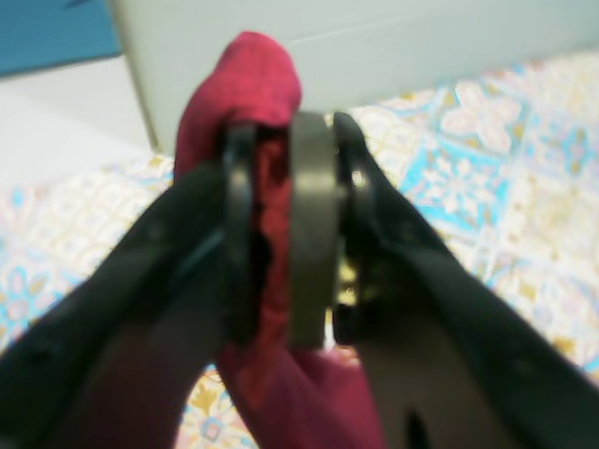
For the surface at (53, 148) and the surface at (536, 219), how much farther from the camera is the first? 3.4 inches
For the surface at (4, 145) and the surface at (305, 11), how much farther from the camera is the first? 3.3 inches
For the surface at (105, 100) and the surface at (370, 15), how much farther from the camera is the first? 3.6 inches
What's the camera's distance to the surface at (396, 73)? 21.1 inches
